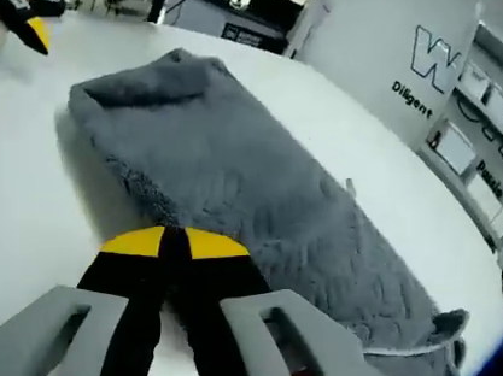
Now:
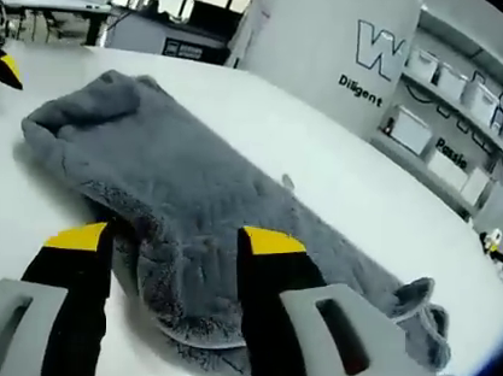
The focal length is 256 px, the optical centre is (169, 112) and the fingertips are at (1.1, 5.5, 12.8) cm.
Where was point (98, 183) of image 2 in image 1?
[153, 171]
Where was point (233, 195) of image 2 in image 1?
[300, 197]
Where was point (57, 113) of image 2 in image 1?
[117, 89]
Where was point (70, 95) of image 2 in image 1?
[133, 71]
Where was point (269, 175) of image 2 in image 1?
[334, 177]
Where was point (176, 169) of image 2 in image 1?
[245, 162]
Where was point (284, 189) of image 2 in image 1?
[347, 195]
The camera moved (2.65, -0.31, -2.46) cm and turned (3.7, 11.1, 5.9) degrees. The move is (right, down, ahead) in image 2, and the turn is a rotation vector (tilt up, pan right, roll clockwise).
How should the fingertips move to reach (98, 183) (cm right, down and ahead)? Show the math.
In image 1: (153, 171)
Lens distortion: too large to triangulate
Depth by eye ~ 19.2 cm
Right of the camera ~ -5.6 cm
Down from the camera ~ 5.7 cm
Offset = (right, down, depth) - fingertips = (-5.6, 5.7, 19.2) - (1.1, 5.5, 12.8) = (-6.7, 0.2, 6.4) cm
If I closed now, would that point be between the fingertips? no
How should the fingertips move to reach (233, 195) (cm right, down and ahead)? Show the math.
In image 1: (300, 197)
Lens distortion: too large to triangulate
Depth by eye ~ 27.2 cm
Right of the camera ~ 7.3 cm
Down from the camera ~ 9.5 cm
Offset = (right, down, depth) - fingertips = (7.3, 9.5, 27.2) - (1.1, 5.5, 12.8) = (6.2, 4.0, 14.4) cm
If I closed now, would that point be between the fingertips? no
